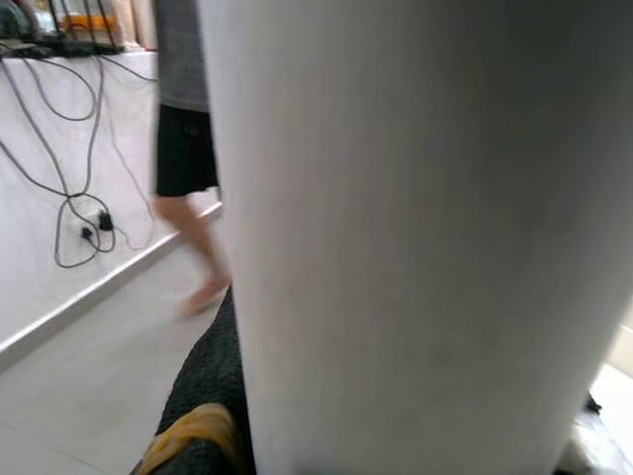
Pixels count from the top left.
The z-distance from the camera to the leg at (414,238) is 4.8 cm.
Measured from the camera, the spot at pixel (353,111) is 4.4 cm away.
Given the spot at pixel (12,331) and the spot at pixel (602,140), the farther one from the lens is the spot at pixel (12,331).
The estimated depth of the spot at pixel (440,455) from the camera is 6.1 cm.
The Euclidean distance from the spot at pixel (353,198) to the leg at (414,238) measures 0.9 cm.
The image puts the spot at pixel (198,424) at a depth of 6.3 cm.
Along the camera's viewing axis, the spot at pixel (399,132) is 4.4 cm out.
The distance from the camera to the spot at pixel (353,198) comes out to 4.7 cm.
